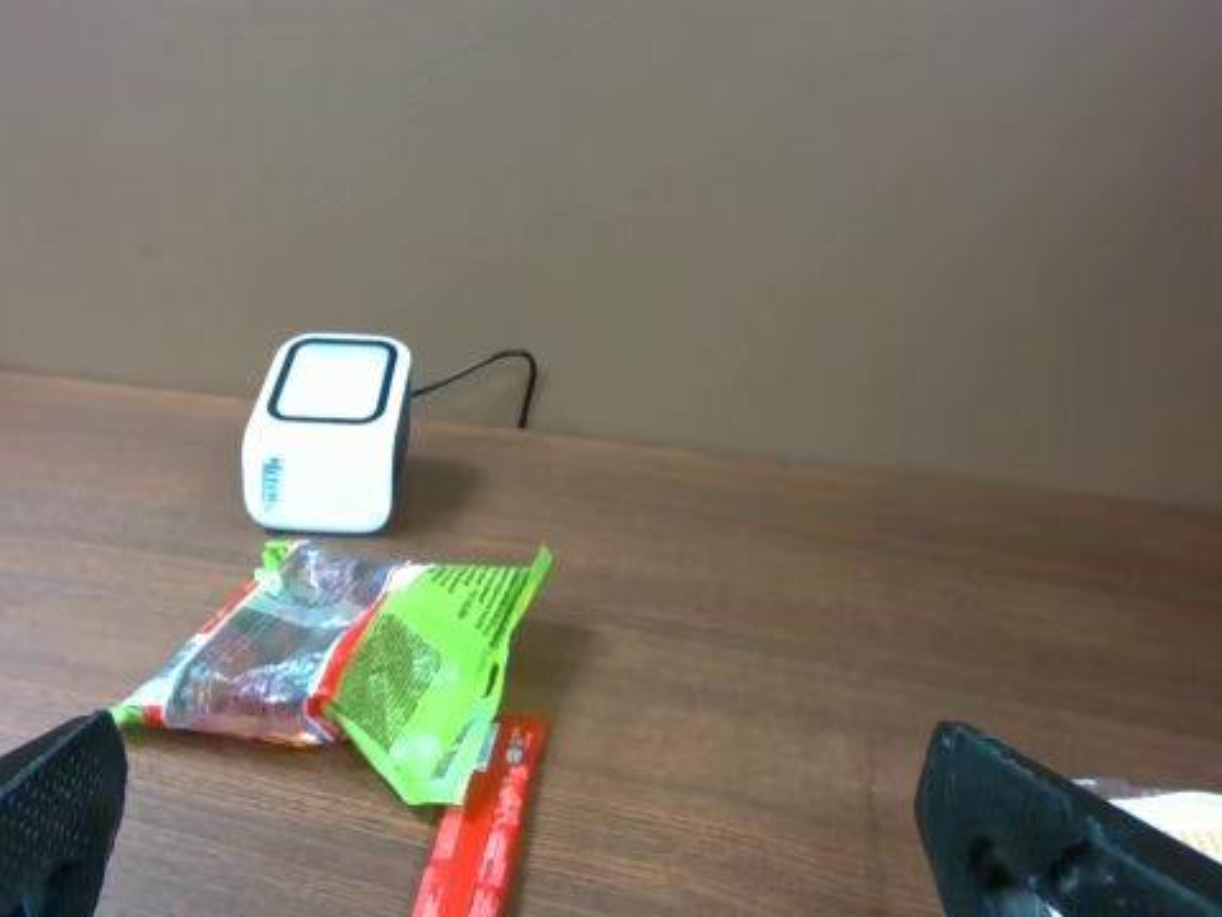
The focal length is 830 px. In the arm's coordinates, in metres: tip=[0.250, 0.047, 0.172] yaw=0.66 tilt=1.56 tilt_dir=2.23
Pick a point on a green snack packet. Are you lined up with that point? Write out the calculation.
Green snack packet: at (352, 655)
Where the gripper would land if lowered vertically: below the image
Gap right in the image ≈ -0.063 m
Gap up in the image ≈ 0.194 m
Image right, in the arm's axes = (cos(yaw), sin(yaw)) = (cos(0.66), sin(0.66)) = (0.790, 0.613)
Image up, in the arm's axes = (-sin(yaw), cos(yaw)) = (-0.613, 0.790)
Move = gap right × image right + gap up × image up = -0.063 × (0.790, 0.613) + 0.194 × (-0.613, 0.790) = (-0.169, 0.115) m
Target = tip + move = (0.250, 0.047) + (-0.169, 0.115) = (0.081, 0.162) m
Length of the move = √((-0.169)² + 0.115²) = 0.204 m
Lined up (within 0.02 m)? 0.204 ≥ 0.02, so no
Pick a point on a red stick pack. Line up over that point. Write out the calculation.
Red stick pack: at (490, 816)
Where the gripper would land if lowered vertically: below the image
Gap right in the image ≈ -0.006 m
Gap up in the image ≈ 0.151 m
Image right, in the arm's axes = (cos(yaw), sin(yaw)) = (cos(0.66), sin(0.66)) = (0.790, 0.613)
Image up, in the arm's axes = (-sin(yaw), cos(yaw)) = (-0.613, 0.790)
Move = gap right × image right + gap up × image up = -0.006 × (0.790, 0.613) + 0.151 × (-0.613, 0.790) = (-0.097, 0.116) m
Target = tip + move = (0.250, 0.047) + (-0.097, 0.116) = (0.153, 0.163) m
Length of the move = √((-0.097)² + 0.116²) = 0.151 m
Already lined up (within 0.02 m)? 0.151 ≥ 0.02, so no
